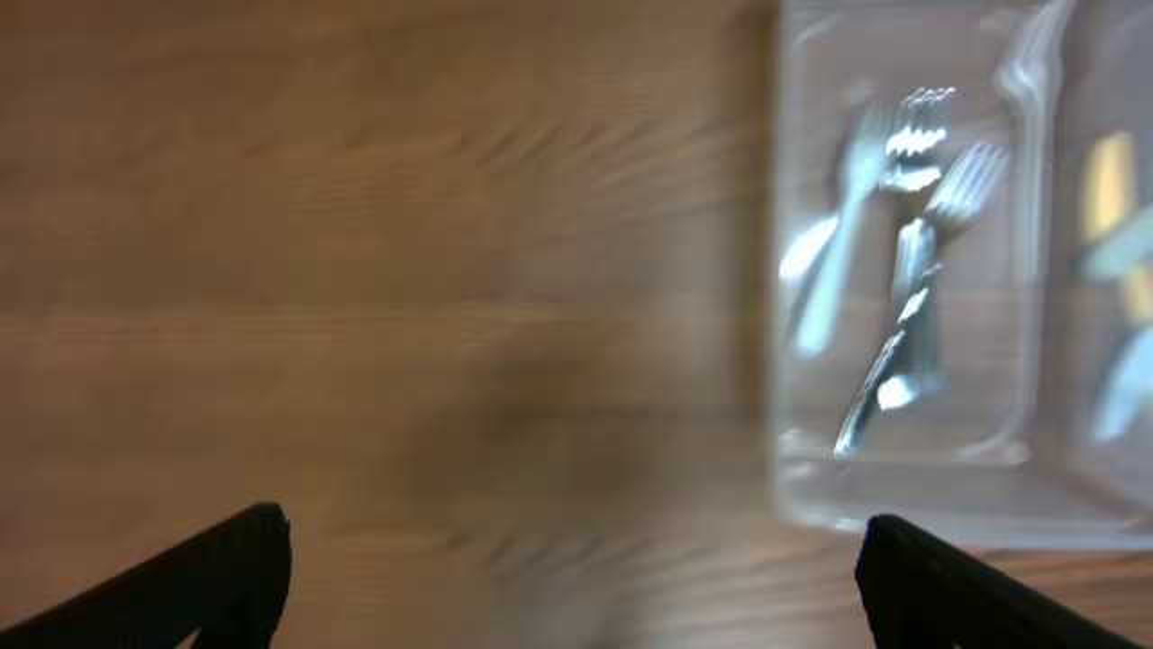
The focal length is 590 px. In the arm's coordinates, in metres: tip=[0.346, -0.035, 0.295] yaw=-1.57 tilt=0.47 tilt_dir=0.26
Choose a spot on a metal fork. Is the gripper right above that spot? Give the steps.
Metal fork: pixel (962, 191)
Where the gripper would land: (633, 374)
Gap right in the picture ≈ 0.206 m
Gap up in the picture ≈ 0.121 m
Picture right, in the arm's axes = (cos(yaw), sin(yaw)) = (cos(-1.57), sin(-1.57)) = (0.001, -1.000)
Picture up, in the arm's axes = (-sin(yaw), cos(yaw)) = (1.000, 0.001)
Move = gap right · picture right + gap up · picture up = 0.206 · (0.001, -1.000) + 0.121 · (1.000, 0.001) = (0.121, -0.206) m
Goal = tip + move = (0.346, -0.035) + (0.121, -0.206) = (0.467, -0.241) m
Length of the move = √(0.121² + (-0.206)²) = 0.239 m
Lined up (within 0.02 m)? 0.239 ≥ 0.02, so no
